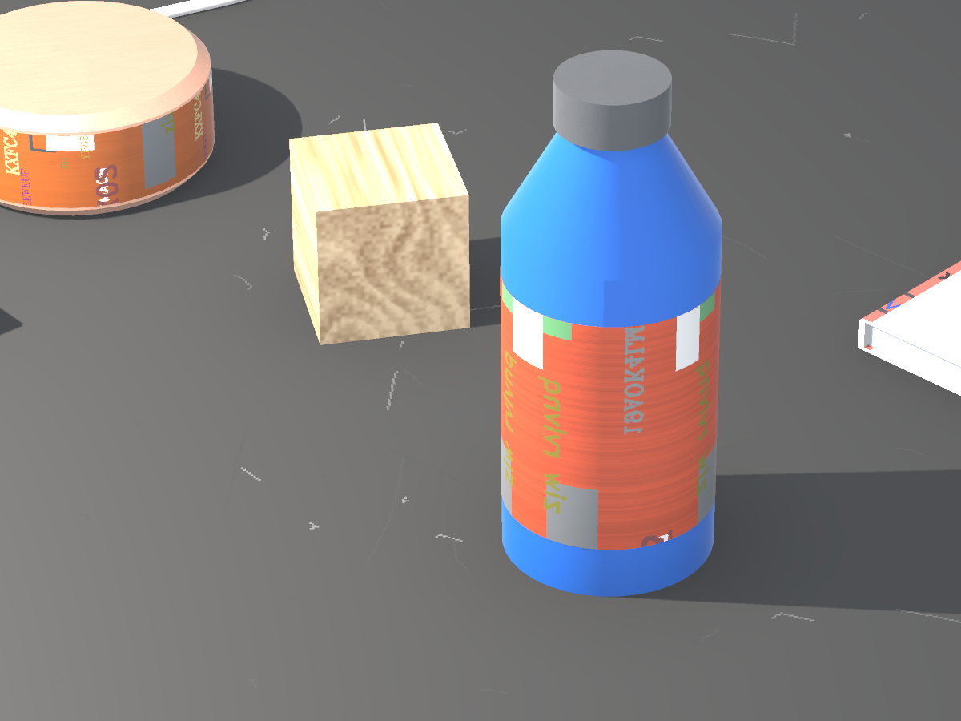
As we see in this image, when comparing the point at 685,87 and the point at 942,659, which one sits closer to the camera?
the point at 942,659

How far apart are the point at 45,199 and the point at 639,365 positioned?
274 millimetres

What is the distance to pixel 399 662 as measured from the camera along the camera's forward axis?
1.07m

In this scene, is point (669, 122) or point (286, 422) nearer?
point (669, 122)

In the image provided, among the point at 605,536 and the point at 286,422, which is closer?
the point at 605,536

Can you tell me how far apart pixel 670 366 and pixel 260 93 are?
1.028ft

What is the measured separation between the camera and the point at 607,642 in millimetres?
1079

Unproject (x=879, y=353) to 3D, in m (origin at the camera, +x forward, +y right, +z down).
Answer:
(1.198, 0.115, -0.002)

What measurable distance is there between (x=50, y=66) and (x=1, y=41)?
24mm

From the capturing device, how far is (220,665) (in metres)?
1.07

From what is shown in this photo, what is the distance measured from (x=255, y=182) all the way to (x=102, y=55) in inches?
2.42

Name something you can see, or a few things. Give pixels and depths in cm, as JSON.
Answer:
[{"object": "bottle", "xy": [609, 341], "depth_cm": 105.5}]

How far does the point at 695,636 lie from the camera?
1.08 metres

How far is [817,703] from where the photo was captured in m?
1.05

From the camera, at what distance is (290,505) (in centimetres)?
113.5

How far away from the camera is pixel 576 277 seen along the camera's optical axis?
1.05 m

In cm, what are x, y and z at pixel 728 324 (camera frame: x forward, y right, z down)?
(121.4, 7.3, -1.0)

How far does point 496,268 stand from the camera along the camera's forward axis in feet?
4.08
